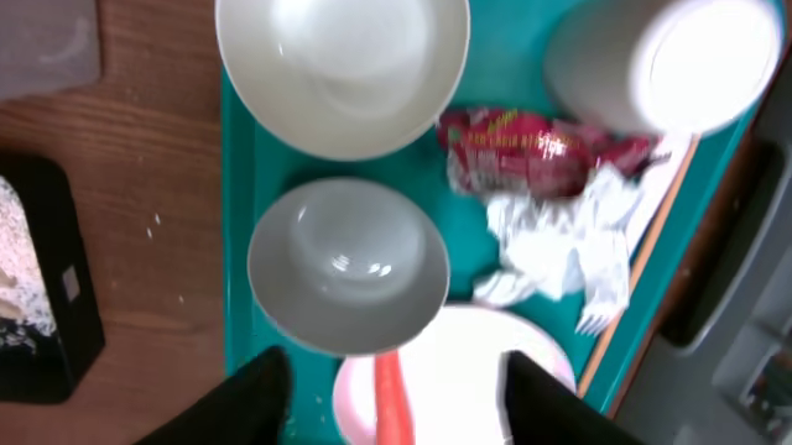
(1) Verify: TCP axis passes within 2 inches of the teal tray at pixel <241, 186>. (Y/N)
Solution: N
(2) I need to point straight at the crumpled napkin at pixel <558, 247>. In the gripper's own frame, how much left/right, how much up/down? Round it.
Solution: You'd move 10 centimetres to the right and 5 centimetres down.
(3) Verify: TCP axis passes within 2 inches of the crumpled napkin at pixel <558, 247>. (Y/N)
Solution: N
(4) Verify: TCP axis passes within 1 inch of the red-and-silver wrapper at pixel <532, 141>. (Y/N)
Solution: N
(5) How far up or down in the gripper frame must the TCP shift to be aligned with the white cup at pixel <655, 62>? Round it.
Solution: The up/down move of the end effector in its own frame that lines it up with the white cup at pixel <655, 62> is 6 centimetres up.
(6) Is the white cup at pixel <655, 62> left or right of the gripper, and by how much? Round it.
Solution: About 10 centimetres to the right.
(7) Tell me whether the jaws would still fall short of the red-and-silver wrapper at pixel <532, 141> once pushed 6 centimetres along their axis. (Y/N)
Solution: Y
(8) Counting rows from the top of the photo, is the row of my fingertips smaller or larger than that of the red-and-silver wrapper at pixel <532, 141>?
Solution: The row number is larger for the fingertips.
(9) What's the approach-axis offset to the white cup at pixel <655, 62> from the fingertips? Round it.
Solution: Roughly 10 centimetres ahead of the tips.
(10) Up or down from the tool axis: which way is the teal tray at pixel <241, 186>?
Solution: In the gripper's own frame, the vertical direction toward the teal tray at pixel <241, 186> is down.
